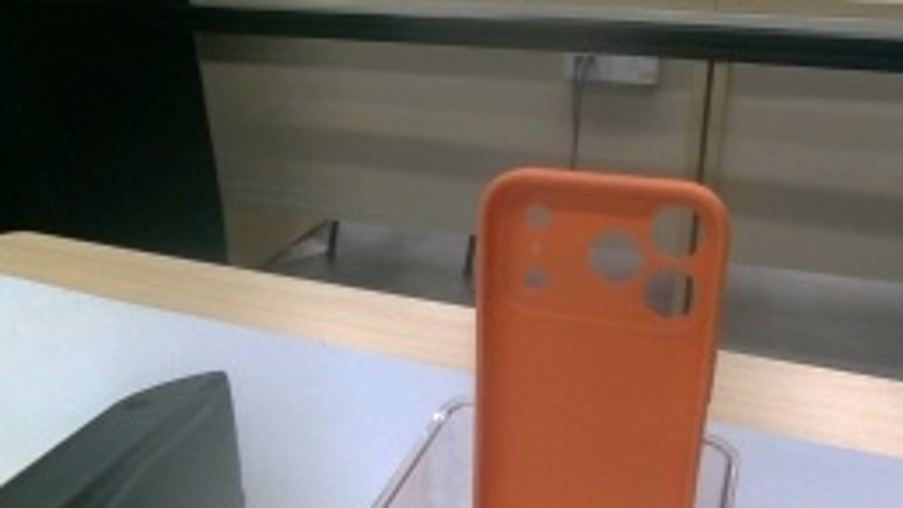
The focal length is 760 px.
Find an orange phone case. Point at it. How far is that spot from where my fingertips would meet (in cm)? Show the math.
Where the fingertips would meet: at (597, 390), depth ≈ 11.2 cm
Orange phone case: at (603, 246), depth ≈ 23.1 cm
Ahead = object depth - fingertip depth = 23.1 - 11.2 = 11.9 cm
Right of the fingertips ≈ 1.1 cm
Down from the fingertips ≈ -3.6 cm
Total distance = √(ahead² + right² + down²) = √(11.9² + 1.1² + (-3.6)²) = 12.5 cm
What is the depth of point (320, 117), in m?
1.62
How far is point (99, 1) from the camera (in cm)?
123.0
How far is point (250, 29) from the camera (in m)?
1.16
